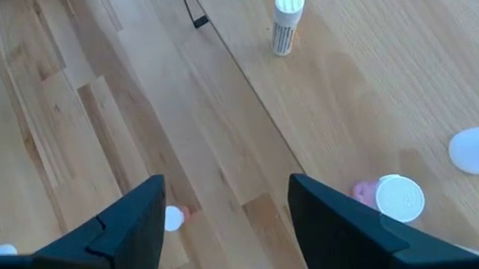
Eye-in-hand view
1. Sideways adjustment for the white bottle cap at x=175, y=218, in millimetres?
38 left
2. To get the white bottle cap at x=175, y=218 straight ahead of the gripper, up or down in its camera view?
down
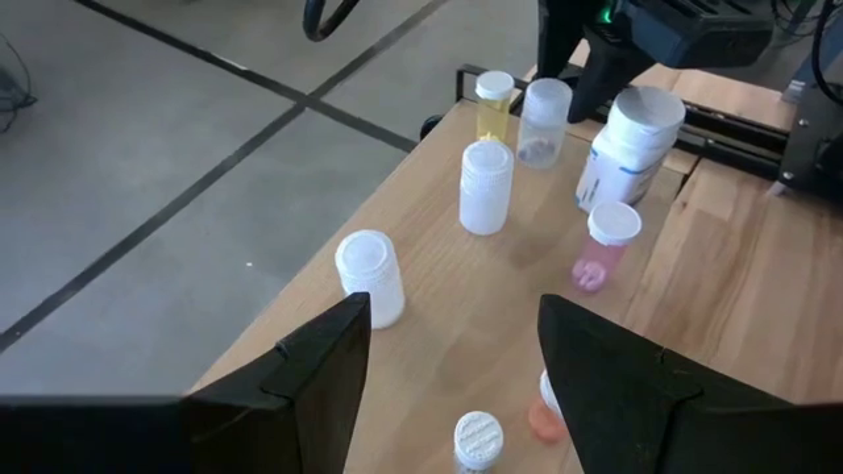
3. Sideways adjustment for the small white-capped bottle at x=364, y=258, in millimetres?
42 left
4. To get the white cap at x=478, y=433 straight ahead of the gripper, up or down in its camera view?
down
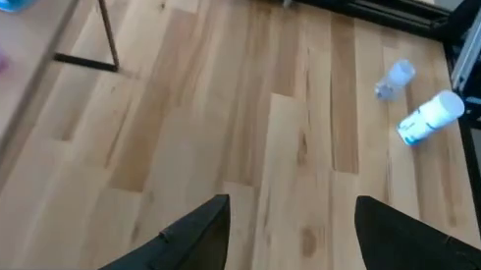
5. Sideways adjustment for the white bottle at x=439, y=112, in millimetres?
207 right
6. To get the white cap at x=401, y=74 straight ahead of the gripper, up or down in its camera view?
up
